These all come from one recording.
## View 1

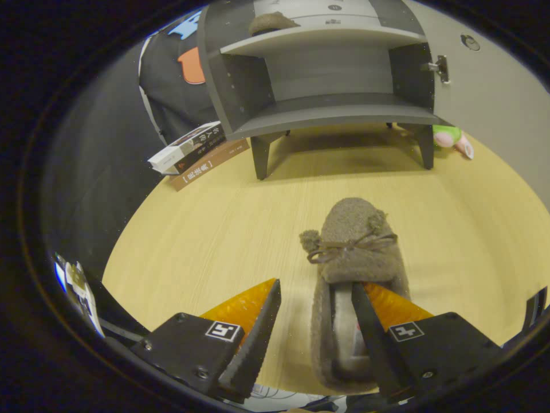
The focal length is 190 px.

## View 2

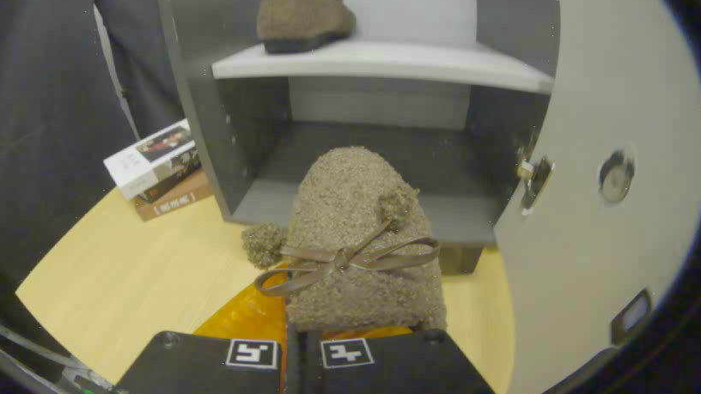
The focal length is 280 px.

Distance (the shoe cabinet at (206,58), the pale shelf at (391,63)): 19 cm
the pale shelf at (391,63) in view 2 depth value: 21 cm
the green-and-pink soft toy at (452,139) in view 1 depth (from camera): 25 cm
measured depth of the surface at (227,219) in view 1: 34 cm
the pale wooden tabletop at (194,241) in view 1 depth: 32 cm
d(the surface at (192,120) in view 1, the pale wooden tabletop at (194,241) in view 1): 77 cm
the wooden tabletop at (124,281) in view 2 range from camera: 36 cm
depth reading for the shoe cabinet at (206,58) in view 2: 23 cm
